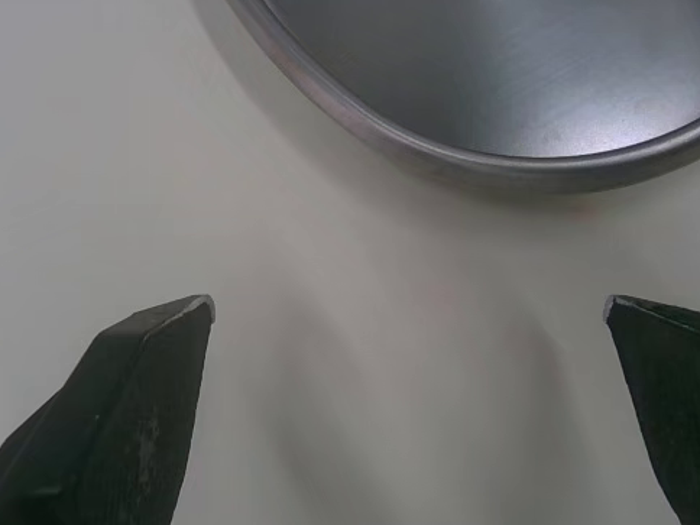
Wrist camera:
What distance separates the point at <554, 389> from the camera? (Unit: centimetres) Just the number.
11.7

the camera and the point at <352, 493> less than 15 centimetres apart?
Yes

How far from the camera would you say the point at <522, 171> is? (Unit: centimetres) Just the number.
11.2

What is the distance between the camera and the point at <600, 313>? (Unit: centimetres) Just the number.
11.8

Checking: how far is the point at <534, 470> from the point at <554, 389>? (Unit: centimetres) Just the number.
1.7

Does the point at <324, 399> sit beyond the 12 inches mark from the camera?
No

